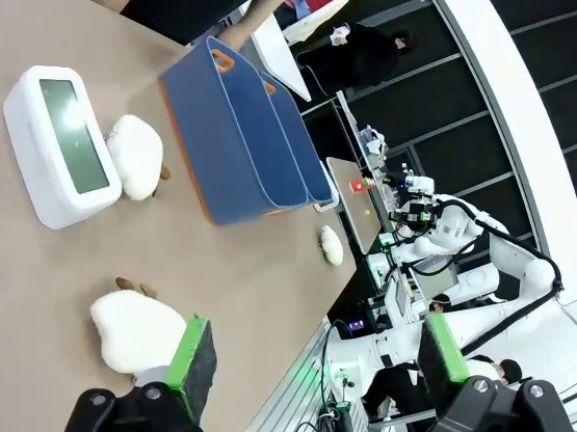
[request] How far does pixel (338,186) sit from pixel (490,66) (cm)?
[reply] 273.5 cm
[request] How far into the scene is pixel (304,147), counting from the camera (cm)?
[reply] 86.2 cm, roughly.
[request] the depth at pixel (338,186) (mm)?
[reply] About 2188 mm.
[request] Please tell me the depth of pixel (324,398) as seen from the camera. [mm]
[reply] 946 mm, roughly.
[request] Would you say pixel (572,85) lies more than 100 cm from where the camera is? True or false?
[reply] True.
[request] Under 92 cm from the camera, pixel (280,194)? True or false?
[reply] True.
